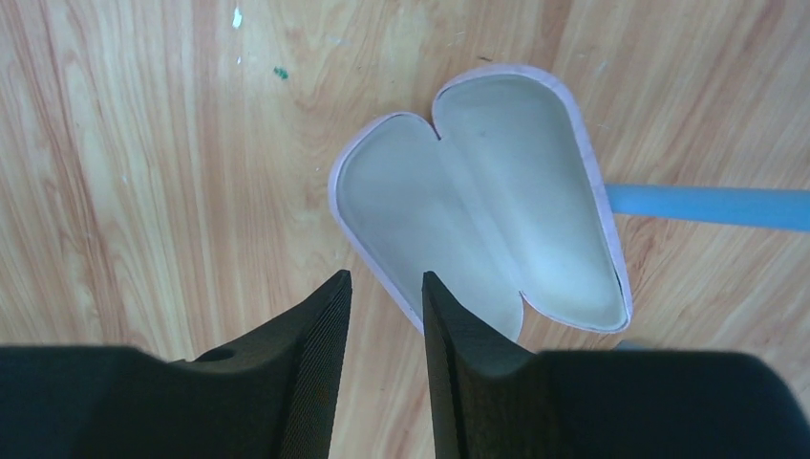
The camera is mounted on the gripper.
Operator: how far ahead of the gripper tips is the pale pink oval case near (468, 200) along its axis
Reply in plain English.
Robot: Depth-wise, along the approach, the pale pink oval case near (468, 200) lies in front of the fingers by 6.4 cm.
Operator: Along the tool's pointing axis, how far past the tip is the light blue cloth near (775, 209)? Reply in plain English.
Robot: The remaining forward travel before the fingers are even with the light blue cloth near (775, 209) is 0.7 cm.
Operator: What direction, left or right, puts the gripper in line with the light blue cloth near (775, 209)? Reply in plain English.
Robot: Relative to the end effector, the light blue cloth near (775, 209) falls on the right.
Operator: Should the TCP slide left or right to align with the pale pink oval case near (468, 200)? Reply in plain English.
Robot: The lateral correction needed for the pale pink oval case near (468, 200) is to the right.
